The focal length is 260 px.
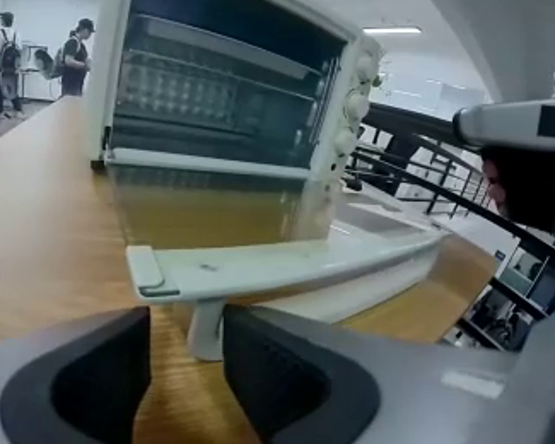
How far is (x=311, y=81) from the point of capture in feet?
1.250

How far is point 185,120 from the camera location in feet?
0.954

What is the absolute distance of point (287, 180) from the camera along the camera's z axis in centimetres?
39.2

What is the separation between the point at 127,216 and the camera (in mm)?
176

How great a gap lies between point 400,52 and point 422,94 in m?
0.968

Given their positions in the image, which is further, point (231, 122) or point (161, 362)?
point (231, 122)

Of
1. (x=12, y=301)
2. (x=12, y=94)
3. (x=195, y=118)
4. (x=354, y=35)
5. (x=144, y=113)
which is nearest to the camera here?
(x=12, y=301)

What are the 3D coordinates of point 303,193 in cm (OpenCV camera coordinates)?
(3.3, -3.5, 33.6)

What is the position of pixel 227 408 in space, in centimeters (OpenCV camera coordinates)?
(-1.5, 7.8, 9.6)

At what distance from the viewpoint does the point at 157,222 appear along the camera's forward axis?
7.00 inches

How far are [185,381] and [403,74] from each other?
19.739 feet

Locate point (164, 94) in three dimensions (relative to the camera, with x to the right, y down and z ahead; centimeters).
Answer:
(-12.6, -15.1, 25.8)

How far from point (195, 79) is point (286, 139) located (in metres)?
0.178

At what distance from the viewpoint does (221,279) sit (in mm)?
101

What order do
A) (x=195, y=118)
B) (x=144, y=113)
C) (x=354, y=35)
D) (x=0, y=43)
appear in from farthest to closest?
(x=0, y=43) > (x=354, y=35) > (x=195, y=118) > (x=144, y=113)

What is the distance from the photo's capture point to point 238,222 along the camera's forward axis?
0.209 meters

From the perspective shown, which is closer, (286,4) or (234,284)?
(234,284)

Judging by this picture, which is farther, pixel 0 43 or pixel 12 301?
pixel 0 43

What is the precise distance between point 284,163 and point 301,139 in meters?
0.052

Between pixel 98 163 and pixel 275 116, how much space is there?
26.3 centimetres

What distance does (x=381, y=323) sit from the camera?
0.623ft

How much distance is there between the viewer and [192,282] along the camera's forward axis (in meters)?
0.095

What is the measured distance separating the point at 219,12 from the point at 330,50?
19.2cm
